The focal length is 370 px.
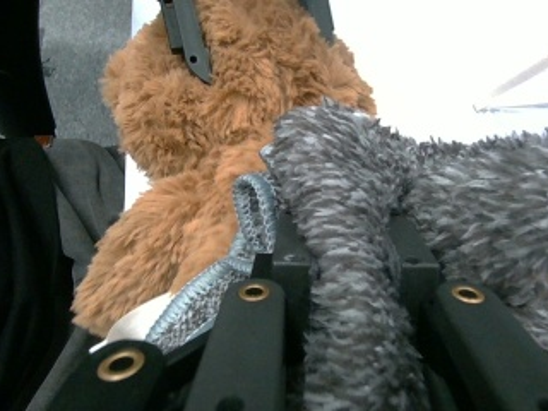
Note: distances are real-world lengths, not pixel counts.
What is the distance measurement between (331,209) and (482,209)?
0.038 metres

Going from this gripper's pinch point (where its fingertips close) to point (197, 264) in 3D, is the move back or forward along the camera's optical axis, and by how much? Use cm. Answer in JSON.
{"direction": "forward", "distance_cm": 4.2}

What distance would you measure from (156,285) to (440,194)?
12.8cm

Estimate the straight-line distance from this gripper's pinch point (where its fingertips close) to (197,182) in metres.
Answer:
0.081

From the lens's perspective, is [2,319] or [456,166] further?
[2,319]

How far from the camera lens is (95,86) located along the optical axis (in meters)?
1.223

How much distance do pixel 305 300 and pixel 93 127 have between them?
1223mm

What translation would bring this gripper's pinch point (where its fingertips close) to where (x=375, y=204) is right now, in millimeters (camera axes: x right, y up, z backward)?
(8, 7, 22)

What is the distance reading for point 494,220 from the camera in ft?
0.281

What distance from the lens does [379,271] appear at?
7.7 cm

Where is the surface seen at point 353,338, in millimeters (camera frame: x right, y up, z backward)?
(15, -25, -68)

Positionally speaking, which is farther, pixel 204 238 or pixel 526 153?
pixel 204 238

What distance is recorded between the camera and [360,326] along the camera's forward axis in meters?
0.069

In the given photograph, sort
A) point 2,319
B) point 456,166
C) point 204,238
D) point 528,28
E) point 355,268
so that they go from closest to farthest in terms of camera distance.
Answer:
1. point 355,268
2. point 456,166
3. point 204,238
4. point 2,319
5. point 528,28

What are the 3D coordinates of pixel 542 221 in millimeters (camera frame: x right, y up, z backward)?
(62, -4, -81)

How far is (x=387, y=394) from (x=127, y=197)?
22.4cm

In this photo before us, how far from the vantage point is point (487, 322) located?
0.197 ft

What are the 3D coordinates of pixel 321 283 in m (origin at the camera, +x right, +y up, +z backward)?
(0.010, -0.016, -0.077)

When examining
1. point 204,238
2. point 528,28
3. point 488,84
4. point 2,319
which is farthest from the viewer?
point 528,28

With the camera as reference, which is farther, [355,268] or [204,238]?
[204,238]

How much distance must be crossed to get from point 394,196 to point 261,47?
10.6 centimetres

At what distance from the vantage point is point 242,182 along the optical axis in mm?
119

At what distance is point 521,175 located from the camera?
87 millimetres

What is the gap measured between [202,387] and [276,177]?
0.060 m

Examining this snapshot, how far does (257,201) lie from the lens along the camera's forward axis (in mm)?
113

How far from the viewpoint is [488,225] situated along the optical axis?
3.38 inches

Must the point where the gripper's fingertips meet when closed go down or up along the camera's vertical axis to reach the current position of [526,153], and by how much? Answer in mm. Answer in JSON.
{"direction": "up", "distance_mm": 20}
